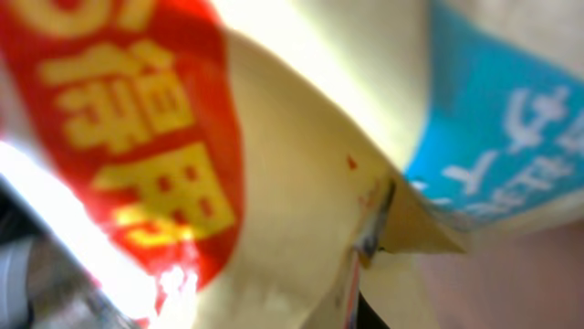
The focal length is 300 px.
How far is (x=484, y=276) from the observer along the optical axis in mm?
223

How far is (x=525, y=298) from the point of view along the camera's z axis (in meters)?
0.21

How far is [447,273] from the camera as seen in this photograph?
236 millimetres

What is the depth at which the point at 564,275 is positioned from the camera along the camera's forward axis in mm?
197

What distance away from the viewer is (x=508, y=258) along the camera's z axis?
21.0 centimetres

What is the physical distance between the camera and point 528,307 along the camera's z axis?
21.5cm

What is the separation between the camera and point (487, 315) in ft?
0.76

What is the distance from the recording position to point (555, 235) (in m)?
0.19
